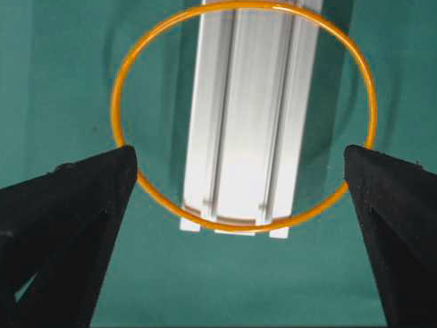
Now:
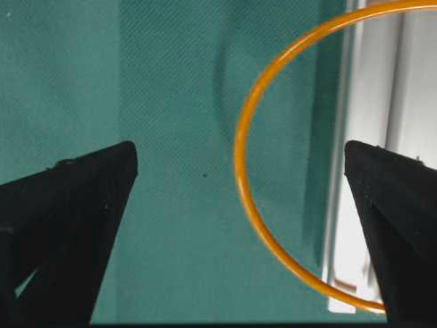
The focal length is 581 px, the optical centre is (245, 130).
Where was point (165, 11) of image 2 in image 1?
[68, 1]
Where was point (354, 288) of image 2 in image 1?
[199, 212]
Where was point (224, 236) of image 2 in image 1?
hidden
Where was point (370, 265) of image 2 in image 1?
[213, 197]
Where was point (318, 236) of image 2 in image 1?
[181, 181]
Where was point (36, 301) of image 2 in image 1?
on the gripper
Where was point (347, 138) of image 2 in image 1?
[195, 98]
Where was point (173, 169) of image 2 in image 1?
[70, 123]
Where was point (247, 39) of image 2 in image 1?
[129, 26]
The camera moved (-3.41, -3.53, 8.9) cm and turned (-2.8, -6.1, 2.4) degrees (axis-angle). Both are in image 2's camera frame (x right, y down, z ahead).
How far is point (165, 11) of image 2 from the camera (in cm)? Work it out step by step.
Match in image 1: (68, 1)
Lens distortion: small
Without the rotation = (68, 1) rotated by (2.8, 6.1, -2.4) degrees = (126, -19)
Disparity in x = 126 − 165 = -39 px
Pixels from centre = 126 − 245 = -119 px
Depth = (focal length × move right − pixels from centre × move ahead) / disparity = (581 × (-3.41) − (-119) × 8.9) / (-39) = (-1981.21 − (-1059.1)) / (-39) = -922.11 / (-39) = 23.6 cm
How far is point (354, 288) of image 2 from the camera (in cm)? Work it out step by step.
Match in image 1: (199, 212)
Lens distortion: small
Without the rotation = (199, 212) rotated by (2.8, 6.1, -2.4) degrees = (264, 184)
Disparity in y = 184 − 288 = -104 px
Pixels from centre = 184 − 130 = 54 px
Depth = (focal length × move down − pixels from centre × move ahead) / disparity = (581 × (-3.53) − 54 × 8.9) / (-104) = (-2050.93 − 480.6) / (-104) = -2531.53 / (-104) = 24.3 cm
